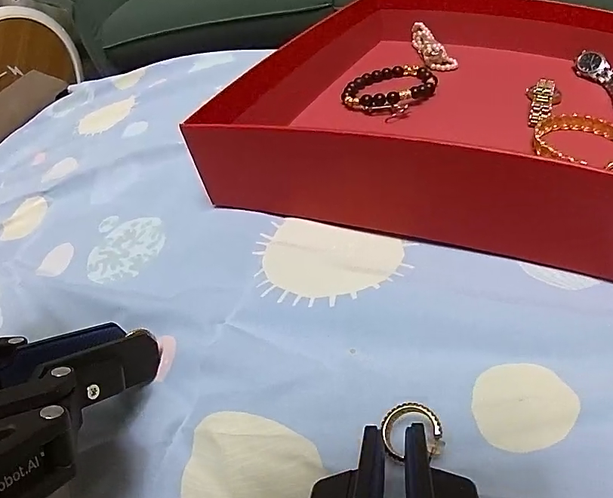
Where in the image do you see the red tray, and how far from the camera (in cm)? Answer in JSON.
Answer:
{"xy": [469, 221], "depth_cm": 17.0}

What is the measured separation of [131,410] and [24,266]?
0.161 metres

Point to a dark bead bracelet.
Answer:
(389, 87)

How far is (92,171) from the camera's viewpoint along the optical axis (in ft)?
1.070

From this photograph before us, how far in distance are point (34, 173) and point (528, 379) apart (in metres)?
0.411

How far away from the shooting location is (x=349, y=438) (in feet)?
0.447

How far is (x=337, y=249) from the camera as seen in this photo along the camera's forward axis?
0.650 feet

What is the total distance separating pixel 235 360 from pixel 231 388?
0.041 feet

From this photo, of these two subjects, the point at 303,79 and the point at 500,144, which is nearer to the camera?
the point at 500,144

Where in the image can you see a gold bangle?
[586, 142]

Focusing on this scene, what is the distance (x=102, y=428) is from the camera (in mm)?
161

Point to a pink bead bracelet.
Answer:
(432, 45)

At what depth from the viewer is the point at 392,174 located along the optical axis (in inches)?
6.80

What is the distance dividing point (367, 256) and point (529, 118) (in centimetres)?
13.8

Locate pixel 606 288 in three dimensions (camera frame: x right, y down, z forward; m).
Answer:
(0.114, 0.012, 0.151)

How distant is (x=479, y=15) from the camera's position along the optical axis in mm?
318

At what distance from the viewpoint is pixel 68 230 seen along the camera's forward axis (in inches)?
10.87

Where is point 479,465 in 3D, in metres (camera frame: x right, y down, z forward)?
(0.050, 0.063, 0.119)

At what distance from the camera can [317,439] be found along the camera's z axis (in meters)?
0.139

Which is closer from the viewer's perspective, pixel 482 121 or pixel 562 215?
pixel 562 215
